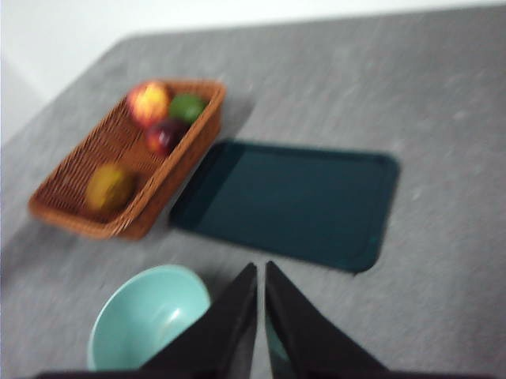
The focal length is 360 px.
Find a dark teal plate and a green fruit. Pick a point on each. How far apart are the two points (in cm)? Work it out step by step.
Dark teal plate: at (313, 205), depth ≈ 41.9 cm
Green fruit: at (186, 106), depth ≈ 52.7 cm
Gap in the image plane ≈ 22.1 cm
Depth gap = 52.7 - 41.9 = 10.8 cm
Straight-line distance = √(gap in the image plane² + depth gap²) = √(22.1² + 10.8²) = 24.6 cm
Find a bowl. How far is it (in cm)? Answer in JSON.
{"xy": [164, 299], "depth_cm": 37.7}
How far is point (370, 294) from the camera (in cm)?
33.9
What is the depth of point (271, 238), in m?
0.405
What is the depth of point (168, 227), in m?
0.469
